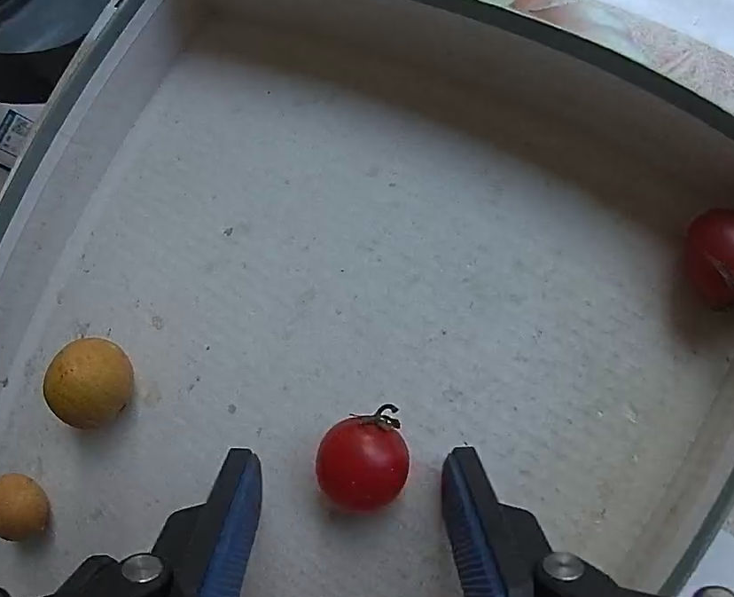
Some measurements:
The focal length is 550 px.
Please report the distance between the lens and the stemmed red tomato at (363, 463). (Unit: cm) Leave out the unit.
11.5
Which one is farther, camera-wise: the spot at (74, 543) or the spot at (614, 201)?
spot at (74, 543)
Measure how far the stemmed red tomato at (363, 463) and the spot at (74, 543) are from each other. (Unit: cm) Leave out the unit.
11.8
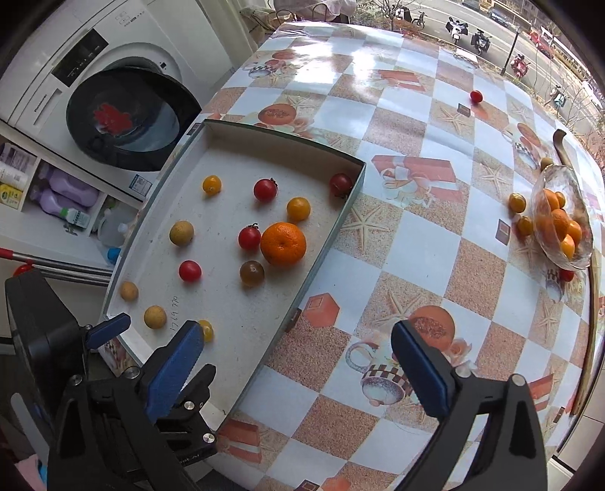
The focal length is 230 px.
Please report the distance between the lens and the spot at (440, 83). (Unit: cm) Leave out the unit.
22.3
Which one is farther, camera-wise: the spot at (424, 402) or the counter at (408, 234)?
counter at (408, 234)
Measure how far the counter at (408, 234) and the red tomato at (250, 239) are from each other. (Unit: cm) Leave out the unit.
14.9
